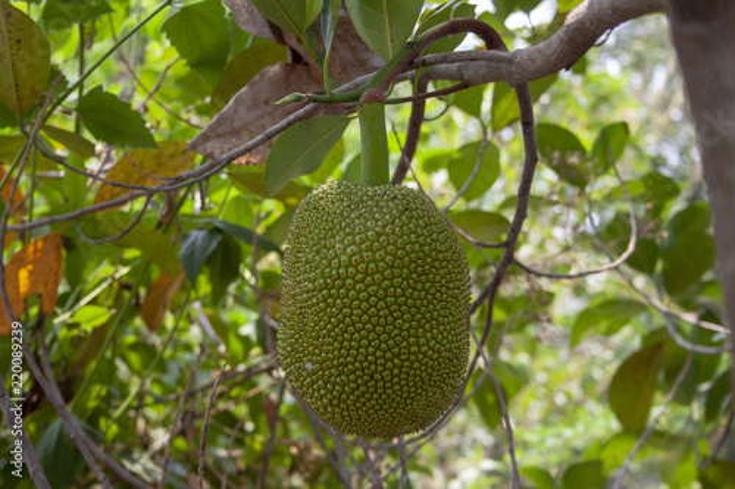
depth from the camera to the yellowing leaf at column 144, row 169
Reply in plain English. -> The camera is separated from the yellowing leaf at column 144, row 169 by 127.7 cm.
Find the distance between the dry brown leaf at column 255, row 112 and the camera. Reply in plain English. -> The scene depth at the dry brown leaf at column 255, row 112 is 111.2 cm.
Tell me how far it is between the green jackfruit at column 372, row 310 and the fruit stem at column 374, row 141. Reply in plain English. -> Between the green jackfruit at column 372, row 310 and the fruit stem at column 374, row 141, the distance is 19.0 cm.
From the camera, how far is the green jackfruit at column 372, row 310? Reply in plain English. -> Measured from the camera, the green jackfruit at column 372, row 310 is 98.7 cm away.
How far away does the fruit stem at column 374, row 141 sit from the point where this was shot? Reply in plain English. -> Relative to the camera, the fruit stem at column 374, row 141 sits at a depth of 106.5 cm.
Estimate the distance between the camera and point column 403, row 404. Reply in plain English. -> The depth of point column 403, row 404 is 99.2 cm.
